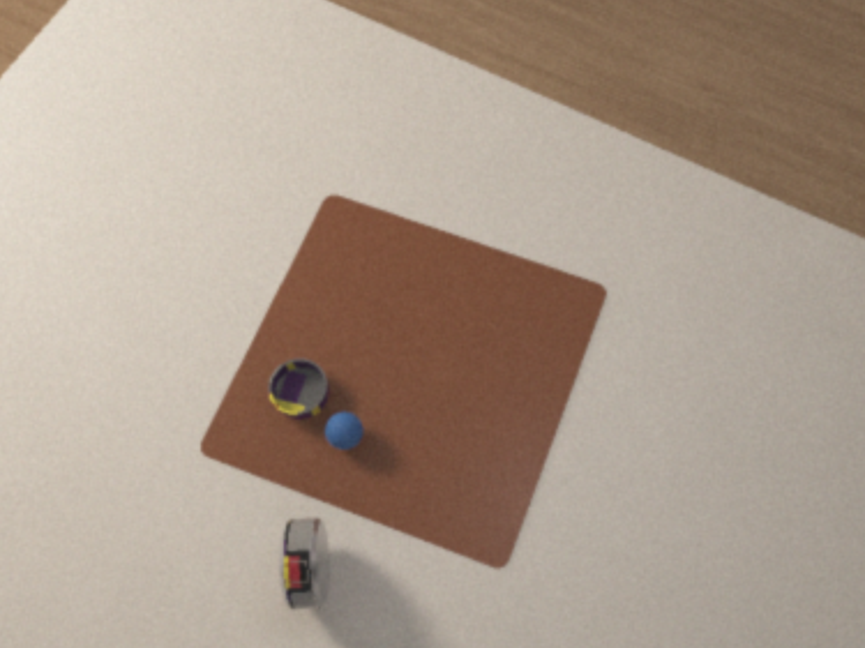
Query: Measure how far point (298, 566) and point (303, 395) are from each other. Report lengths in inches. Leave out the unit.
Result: 8.2
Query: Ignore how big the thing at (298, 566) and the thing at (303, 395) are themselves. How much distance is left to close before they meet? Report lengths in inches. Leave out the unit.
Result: 4.6
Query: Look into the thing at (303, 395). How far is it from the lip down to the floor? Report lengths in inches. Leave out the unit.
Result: 0.8
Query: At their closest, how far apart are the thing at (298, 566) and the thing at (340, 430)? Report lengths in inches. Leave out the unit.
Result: 3.1
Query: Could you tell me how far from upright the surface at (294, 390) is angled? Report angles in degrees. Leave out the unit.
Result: 90
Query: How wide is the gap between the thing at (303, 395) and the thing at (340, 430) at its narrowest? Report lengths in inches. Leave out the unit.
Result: 0.8
